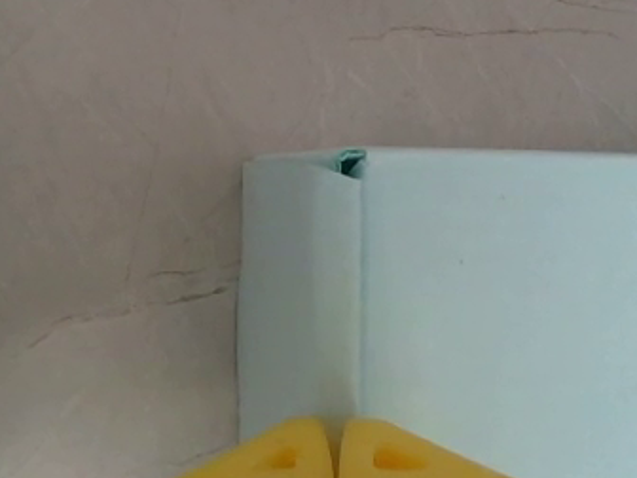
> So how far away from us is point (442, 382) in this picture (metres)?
It's 0.129 m away.
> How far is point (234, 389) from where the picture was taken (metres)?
Depth: 0.131 m.
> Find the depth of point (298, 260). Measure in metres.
0.127 m.
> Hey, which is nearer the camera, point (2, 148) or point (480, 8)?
The closer one is point (2, 148).
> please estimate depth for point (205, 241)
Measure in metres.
The depth is 0.126 m.
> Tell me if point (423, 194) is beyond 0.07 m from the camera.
Yep
